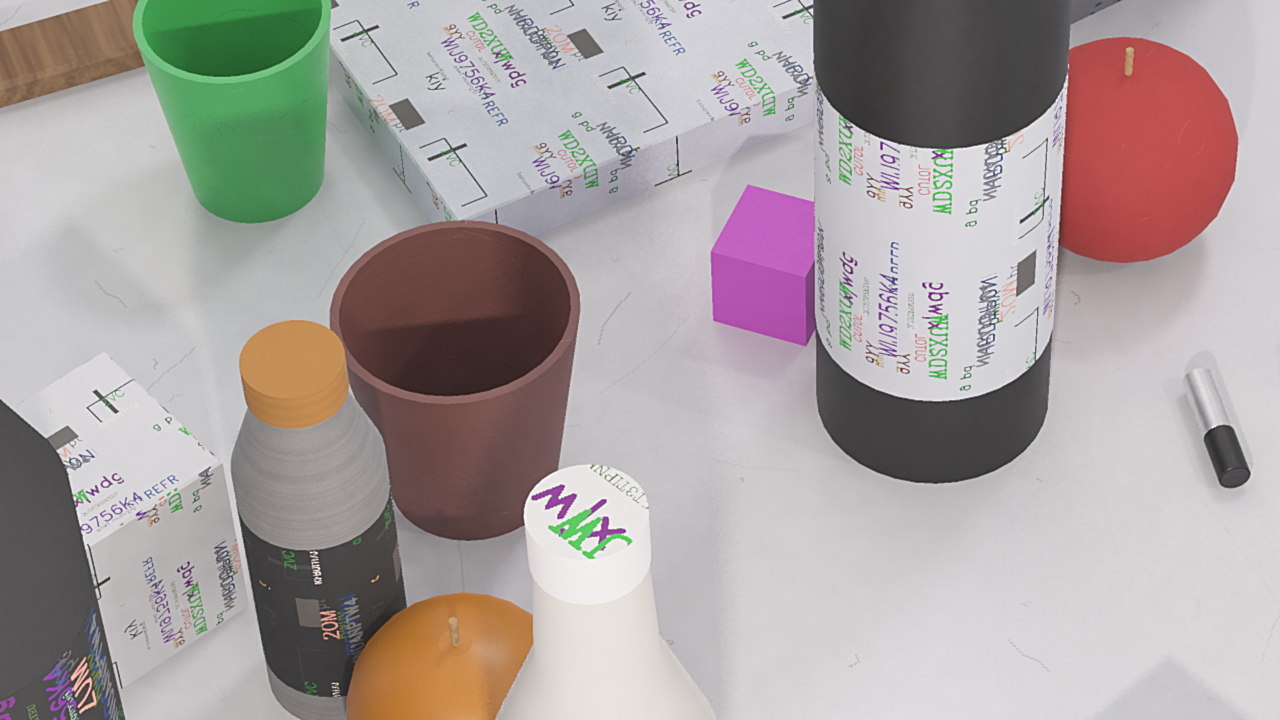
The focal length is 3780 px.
the battery seen at x=1216, y=428 to the bottle seen at x=312, y=516 straight line: 0.3 metres
the cup seen at x=461, y=342 to the block seen at x=766, y=266 straight line: 0.1 metres
point x=525, y=621 to point x=1148, y=43 straight line: 0.3 metres
point x=611, y=106 to point x=1107, y=693 straight line: 0.3 metres
point x=777, y=239 to point x=725, y=77 straight line: 0.1 metres
estimated depth of the block seen at x=766, y=266: 1.2 metres
estimated depth of the bottle seen at x=312, y=516: 1.1 metres
